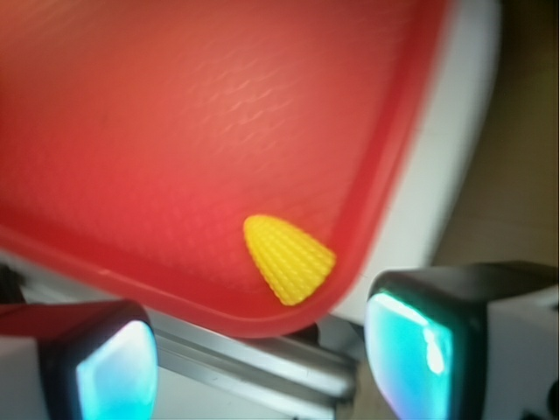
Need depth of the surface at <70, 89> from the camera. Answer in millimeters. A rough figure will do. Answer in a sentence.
The surface at <70, 89> lies at roughly 136 mm from the camera.
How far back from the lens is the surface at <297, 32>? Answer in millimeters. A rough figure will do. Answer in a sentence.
Seen from the camera, the surface at <297, 32> lies at a depth of 144 mm.
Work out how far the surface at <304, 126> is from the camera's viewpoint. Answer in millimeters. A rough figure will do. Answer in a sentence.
The z-distance from the camera to the surface at <304, 126> is 149 mm.
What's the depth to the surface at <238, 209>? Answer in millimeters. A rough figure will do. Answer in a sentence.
Seen from the camera, the surface at <238, 209> lies at a depth of 151 mm.
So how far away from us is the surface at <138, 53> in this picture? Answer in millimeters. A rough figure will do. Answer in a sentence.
The surface at <138, 53> appears at a camera distance of 138 mm.
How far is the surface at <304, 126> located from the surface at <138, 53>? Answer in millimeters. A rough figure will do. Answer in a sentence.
The distance from the surface at <304, 126> to the surface at <138, 53> is 90 mm.
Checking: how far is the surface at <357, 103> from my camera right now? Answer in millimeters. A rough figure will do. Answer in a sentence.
In this image, the depth of the surface at <357, 103> is roughly 149 mm.
